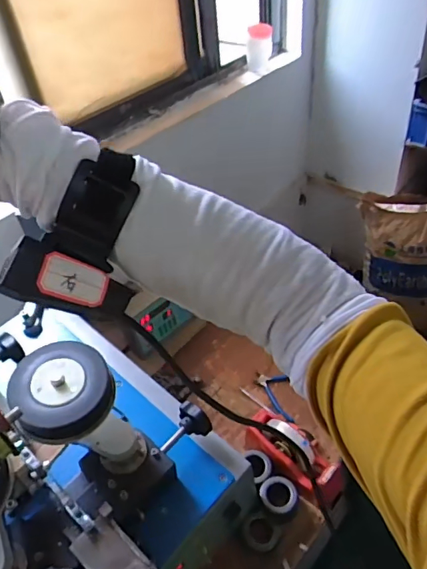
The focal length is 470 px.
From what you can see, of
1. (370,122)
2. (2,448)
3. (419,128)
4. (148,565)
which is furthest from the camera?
(370,122)

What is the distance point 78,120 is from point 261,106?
0.918 metres

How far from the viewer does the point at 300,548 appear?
2.852ft

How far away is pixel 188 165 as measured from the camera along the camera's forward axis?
7.259ft

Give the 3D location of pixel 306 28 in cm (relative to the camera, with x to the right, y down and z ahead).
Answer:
(29.7, -81.5, 151.4)

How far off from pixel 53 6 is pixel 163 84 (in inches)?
13.53

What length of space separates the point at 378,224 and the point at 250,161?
684mm

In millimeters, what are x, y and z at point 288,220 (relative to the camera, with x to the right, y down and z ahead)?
(323, -274, 2043)

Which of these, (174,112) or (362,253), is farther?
(362,253)

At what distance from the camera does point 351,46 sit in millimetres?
1527

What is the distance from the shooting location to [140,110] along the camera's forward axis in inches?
51.14

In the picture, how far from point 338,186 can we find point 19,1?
4.102 ft

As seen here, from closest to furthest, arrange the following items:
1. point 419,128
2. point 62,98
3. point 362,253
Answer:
1. point 62,98
2. point 419,128
3. point 362,253

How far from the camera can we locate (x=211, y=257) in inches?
10.80

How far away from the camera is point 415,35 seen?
132.5 centimetres

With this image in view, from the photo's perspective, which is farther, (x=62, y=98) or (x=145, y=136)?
(x=145, y=136)

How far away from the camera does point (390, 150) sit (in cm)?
160.3

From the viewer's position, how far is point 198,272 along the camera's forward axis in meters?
0.280

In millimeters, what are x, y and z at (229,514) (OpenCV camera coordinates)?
(27, 393, 799)

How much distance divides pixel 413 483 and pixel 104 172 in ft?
0.726

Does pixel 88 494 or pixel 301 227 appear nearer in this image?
pixel 88 494

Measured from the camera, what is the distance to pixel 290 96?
1796 millimetres

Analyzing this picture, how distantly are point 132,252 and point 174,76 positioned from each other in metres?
1.203
